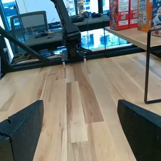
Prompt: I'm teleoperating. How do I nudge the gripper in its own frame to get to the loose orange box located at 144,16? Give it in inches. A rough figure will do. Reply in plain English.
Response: Looks like 8 inches right, 3 inches up and 15 inches forward.

